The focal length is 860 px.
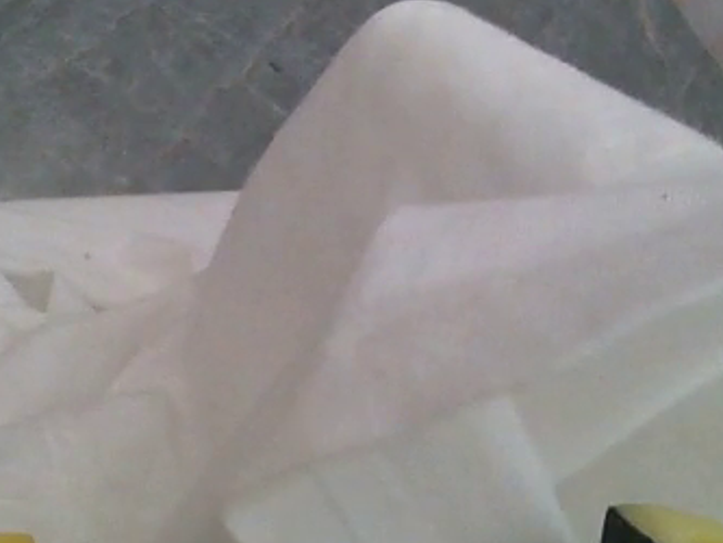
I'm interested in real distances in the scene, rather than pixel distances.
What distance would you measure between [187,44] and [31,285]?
0.15 metres

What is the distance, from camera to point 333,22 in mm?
436

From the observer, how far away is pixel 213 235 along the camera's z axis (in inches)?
13.71

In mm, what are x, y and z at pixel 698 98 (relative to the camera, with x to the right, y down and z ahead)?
(237, -122, 613)

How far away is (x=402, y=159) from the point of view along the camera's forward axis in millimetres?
152

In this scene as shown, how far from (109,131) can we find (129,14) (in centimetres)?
6.0

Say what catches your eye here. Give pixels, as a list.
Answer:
- white cloth (491, 276)

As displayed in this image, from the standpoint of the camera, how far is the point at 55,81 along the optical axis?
339 millimetres

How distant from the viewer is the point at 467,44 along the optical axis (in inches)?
5.78

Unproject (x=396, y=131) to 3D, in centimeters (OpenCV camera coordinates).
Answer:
(0.6, -2.5, 15.2)

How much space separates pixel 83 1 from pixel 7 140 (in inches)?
3.06

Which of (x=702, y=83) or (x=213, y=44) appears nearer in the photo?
(x=213, y=44)

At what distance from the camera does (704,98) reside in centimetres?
61.9

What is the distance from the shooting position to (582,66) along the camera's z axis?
54.9 centimetres

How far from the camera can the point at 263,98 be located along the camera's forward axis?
39.6 centimetres

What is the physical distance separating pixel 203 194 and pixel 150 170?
0.079 ft

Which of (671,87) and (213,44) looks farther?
(671,87)

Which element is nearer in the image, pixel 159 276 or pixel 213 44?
pixel 159 276
